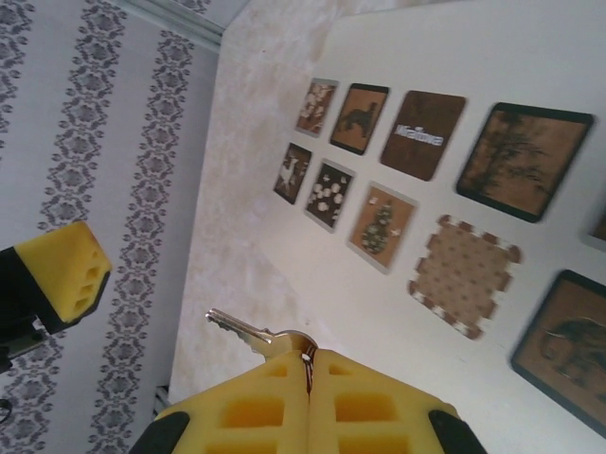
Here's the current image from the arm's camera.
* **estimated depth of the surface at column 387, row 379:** 7.5 cm
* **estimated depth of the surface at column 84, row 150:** 65.9 cm
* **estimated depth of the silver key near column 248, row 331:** 10.3 cm
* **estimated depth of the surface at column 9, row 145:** 59.7 cm
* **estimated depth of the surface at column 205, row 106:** 79.2 cm
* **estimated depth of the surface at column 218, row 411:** 6.5 cm
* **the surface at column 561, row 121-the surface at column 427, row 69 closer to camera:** the surface at column 561, row 121
